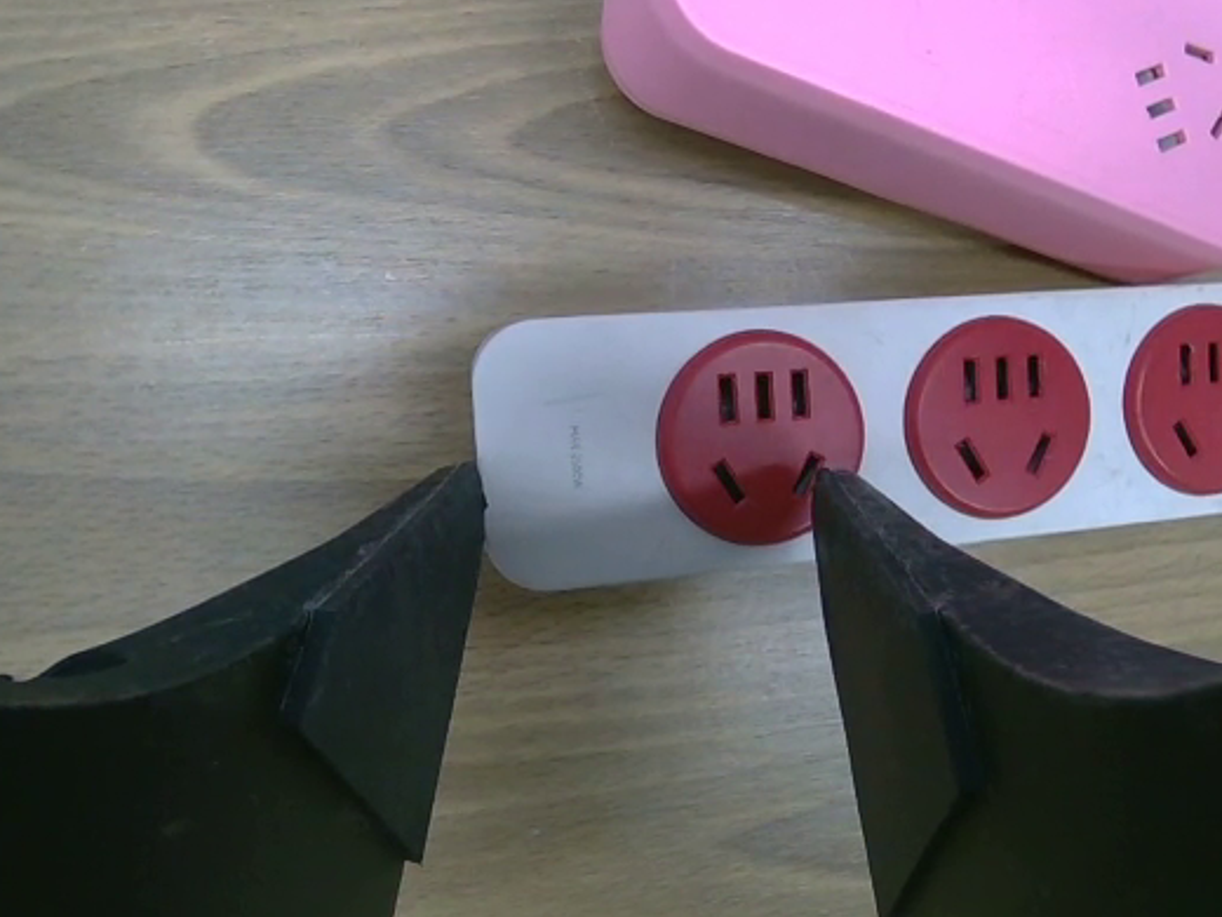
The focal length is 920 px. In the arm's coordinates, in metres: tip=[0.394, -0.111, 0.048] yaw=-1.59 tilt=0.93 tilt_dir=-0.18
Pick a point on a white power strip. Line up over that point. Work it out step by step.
White power strip: pixel (581, 513)
Spot straight below the gripper: (646, 483)
Error right in the image ≈ -0.011 m
Error up in the image ≈ -0.005 m
Image right, in the arm's axes = (cos(yaw), sin(yaw)) = (cos(-1.59), sin(-1.59)) = (-0.019, -1.000)
Image up, in the arm's axes = (-sin(yaw), cos(yaw)) = (1.000, -0.019)
Move = error right × image right + error up × image up = -0.011 × (-0.019, -1.000) + (-0.005) × (1.000, -0.019) = (-0.005, 0.011) m
Target = tip + move = (0.394, -0.111) + (-0.005, 0.011) = (0.389, -0.100) m
Length of the move = √((-0.005)² + 0.011²) = 0.012 m
Lined up already (within 0.02 m)? 0.012 < 0.02, so yes
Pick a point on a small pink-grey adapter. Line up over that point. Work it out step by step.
Small pink-grey adapter: pixel (964, 12)
Spot straight below the gripper: (646, 483)
Error right in the image ≈ 0.052 m
Error up in the image ≈ 0.076 m
Image right, in the arm's axes = (cos(yaw), sin(yaw)) = (cos(-1.59), sin(-1.59)) = (-0.019, -1.000)
Image up, in the arm's axes = (-sin(yaw), cos(yaw)) = (1.000, -0.019)
Move = error right × image right + error up × image up = 0.052 × (-0.019, -1.000) + 0.076 × (1.000, -0.019) = (0.075, -0.053) m
Target = tip + move = (0.394, -0.111) + (0.075, -0.053) = (0.469, -0.164) m
Length of the move = √(0.075² + (-0.053)²) = 0.092 m
Lined up already (within 0.02 m)? 0.092 ≥ 0.02, so no
